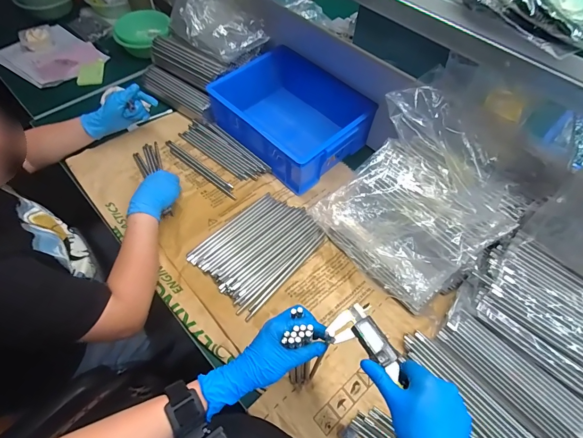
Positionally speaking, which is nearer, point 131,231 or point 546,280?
point 546,280

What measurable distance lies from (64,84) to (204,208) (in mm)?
619

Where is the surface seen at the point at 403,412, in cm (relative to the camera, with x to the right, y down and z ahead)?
(11.2, 19.4, 34.1)

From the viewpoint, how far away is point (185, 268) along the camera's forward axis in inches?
27.24

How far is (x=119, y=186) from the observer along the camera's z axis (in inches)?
31.39

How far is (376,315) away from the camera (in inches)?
25.56

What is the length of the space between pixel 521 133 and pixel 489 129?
4.7cm

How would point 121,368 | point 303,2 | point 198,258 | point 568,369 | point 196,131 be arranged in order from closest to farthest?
point 568,369, point 198,258, point 121,368, point 196,131, point 303,2

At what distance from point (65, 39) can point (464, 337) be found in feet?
4.600

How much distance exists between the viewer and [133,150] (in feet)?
2.797

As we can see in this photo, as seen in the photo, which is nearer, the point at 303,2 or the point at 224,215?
the point at 224,215

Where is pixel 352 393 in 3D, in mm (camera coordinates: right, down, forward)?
(104, 298, 579)

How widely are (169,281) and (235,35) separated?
2.002 feet

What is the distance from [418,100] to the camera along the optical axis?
0.544 metres

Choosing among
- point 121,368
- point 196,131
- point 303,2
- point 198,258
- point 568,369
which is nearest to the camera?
point 568,369

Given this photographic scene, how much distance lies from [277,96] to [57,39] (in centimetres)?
76.6

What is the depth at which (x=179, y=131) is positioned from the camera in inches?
35.40

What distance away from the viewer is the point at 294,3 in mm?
1148

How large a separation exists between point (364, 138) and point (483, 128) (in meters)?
0.317

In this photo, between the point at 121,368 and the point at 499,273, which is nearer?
the point at 499,273

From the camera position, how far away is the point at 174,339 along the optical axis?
0.913m

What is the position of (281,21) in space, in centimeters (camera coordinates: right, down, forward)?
(-2.5, -50.4, 86.6)

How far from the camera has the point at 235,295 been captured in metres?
0.661
